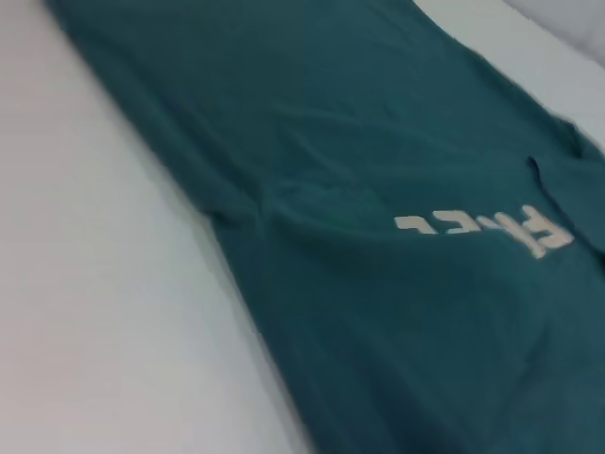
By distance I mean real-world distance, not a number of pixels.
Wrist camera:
What's the length of the vector from the spot at pixel 417,364 to the spot at pixel 271,384? 80 millimeters
Say whether the spot at pixel 238,151 sits closer to the lens than the spot at pixel 538,36 does. Answer yes or no. yes
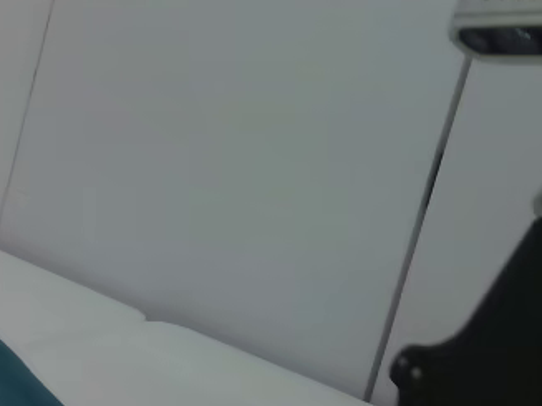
What's the length of the vector from the spot at pixel 454,158 to the spot at pixel 259,83? 171 millimeters
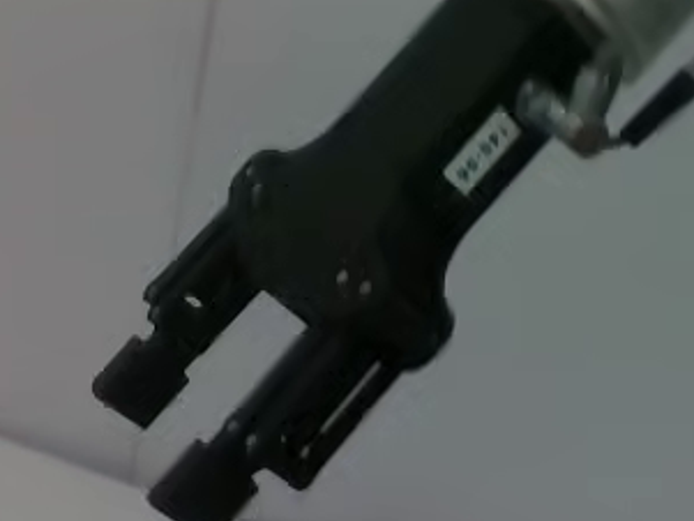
What's the length of the vector from the spot at pixel 630,406 to the spot at pixel 563,178? 134 millimeters
